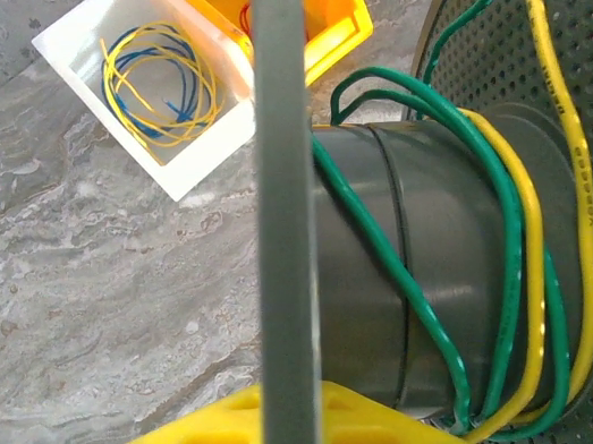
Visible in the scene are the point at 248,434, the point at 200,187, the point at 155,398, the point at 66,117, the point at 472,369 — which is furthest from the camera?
the point at 66,117

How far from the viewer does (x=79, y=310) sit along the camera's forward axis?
0.378 metres

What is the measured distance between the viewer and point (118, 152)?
1.404 ft

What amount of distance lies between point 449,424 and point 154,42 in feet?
1.376

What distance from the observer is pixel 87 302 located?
0.380 metres

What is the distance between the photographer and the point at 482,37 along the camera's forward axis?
0.131 m

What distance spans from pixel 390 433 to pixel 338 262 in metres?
0.031

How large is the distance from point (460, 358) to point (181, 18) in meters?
0.382

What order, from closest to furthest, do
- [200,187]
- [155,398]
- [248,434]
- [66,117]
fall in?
[248,434]
[155,398]
[200,187]
[66,117]

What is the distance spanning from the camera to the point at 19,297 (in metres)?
0.387

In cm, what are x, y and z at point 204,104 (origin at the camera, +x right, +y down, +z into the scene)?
(-8.6, -10.9, 41.6)

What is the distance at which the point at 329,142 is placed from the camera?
101 mm

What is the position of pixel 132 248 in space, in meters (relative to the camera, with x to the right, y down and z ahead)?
(-0.148, 0.024, 0.394)

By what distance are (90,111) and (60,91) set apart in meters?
0.045

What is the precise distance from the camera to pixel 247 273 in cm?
37.9

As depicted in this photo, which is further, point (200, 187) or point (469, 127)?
point (200, 187)

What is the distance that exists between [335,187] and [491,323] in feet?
0.135

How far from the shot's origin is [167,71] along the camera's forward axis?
0.437 metres

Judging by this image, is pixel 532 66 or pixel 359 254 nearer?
pixel 359 254

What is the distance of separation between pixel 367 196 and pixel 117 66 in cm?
40.8

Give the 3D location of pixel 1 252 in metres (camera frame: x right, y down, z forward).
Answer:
(-0.275, 0.028, 0.402)

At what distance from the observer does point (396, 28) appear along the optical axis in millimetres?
450

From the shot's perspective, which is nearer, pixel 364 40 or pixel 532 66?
pixel 532 66
